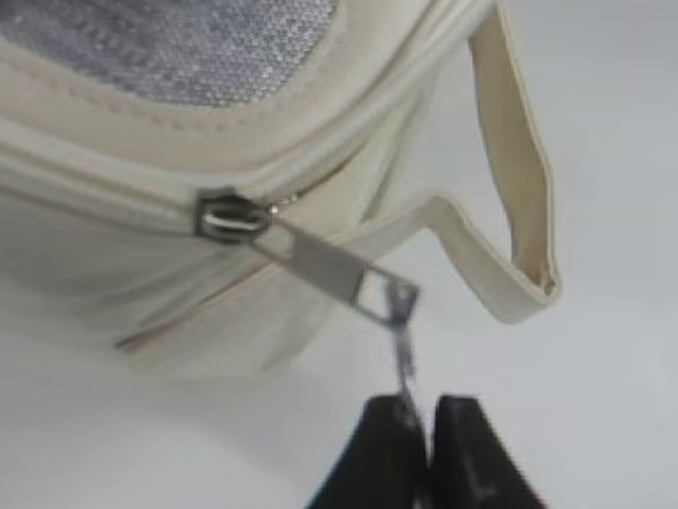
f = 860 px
How long would a straight line from point (434,137) to point (473,109) be, in cm? Just the number.
=> 1.9
depth of point (519,30)
Give it in cm. Just the number.
=> 32.0
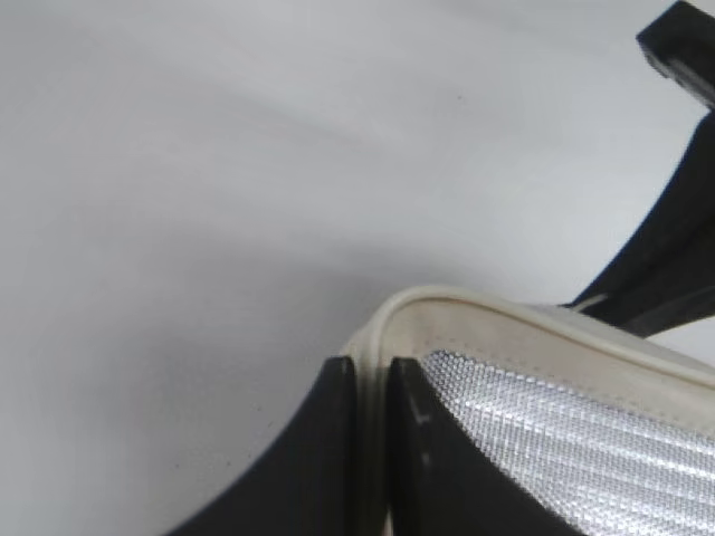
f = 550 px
How long would a straight line from point (236,487) to point (218,145) be, in cm? Just the number.
=> 24.0
depth of point (240,299)
Give it in cm. Just the number.
=> 26.4
